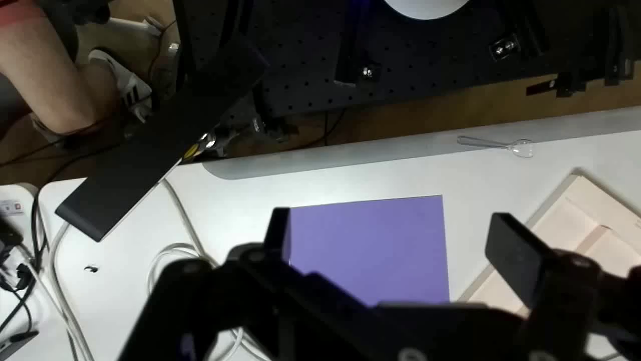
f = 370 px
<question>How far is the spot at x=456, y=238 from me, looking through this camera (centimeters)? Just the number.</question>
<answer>59.2</answer>
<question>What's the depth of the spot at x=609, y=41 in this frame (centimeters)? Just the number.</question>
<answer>44.1</answer>
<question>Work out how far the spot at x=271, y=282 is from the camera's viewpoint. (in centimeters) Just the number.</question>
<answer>10.1</answer>
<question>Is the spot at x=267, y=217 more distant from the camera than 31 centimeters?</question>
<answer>yes</answer>
